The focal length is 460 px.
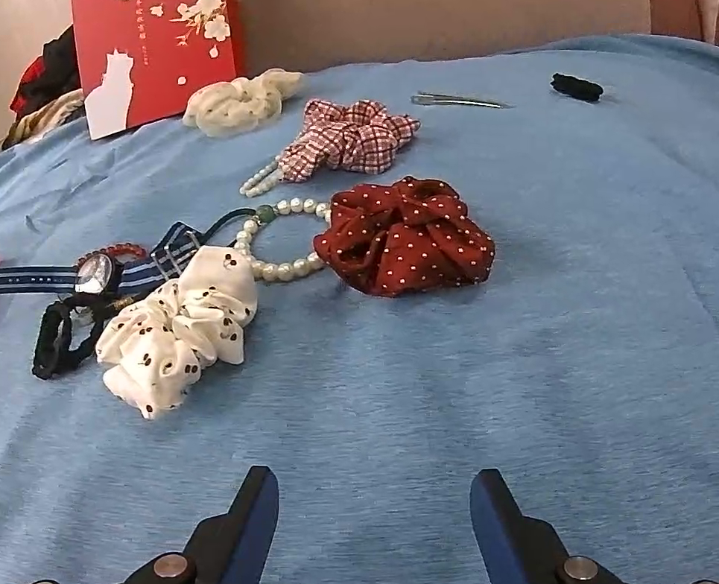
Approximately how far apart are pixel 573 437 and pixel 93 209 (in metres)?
0.422

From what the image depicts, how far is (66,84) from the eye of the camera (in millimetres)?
651

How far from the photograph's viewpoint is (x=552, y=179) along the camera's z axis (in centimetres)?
26.8

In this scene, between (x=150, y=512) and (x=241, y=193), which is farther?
(x=241, y=193)

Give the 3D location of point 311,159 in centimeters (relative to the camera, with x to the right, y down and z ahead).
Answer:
(-3.1, -8.7, 28.8)

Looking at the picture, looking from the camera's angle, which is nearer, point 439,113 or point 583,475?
point 583,475

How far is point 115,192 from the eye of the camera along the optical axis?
1.265ft

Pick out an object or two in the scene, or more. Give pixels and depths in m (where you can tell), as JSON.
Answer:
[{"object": "dark red dotted scrunchie", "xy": [407, 240], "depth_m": 0.206}, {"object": "pearl bracelet", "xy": [282, 270]}, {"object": "white dotted scrunchie", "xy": [180, 329], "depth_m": 0.193}, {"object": "red box lid", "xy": [158, 35], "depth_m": 0.466}, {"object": "cream scrunchie", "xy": [244, 102], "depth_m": 0.422}, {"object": "checked scrunchie", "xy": [355, 137], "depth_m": 0.290}]

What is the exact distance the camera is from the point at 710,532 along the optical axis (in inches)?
4.25

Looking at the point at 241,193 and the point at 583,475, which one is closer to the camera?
the point at 583,475

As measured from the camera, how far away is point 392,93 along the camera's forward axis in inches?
16.27

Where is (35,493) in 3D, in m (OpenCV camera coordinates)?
(-0.167, 0.094, 0.173)

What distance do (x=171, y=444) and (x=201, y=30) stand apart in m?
0.486

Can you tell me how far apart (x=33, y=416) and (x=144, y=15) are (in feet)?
1.615

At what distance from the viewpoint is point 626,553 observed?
0.374 feet

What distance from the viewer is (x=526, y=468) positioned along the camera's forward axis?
146 mm

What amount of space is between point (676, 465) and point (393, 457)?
11.0cm

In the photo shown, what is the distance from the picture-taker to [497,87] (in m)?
0.391
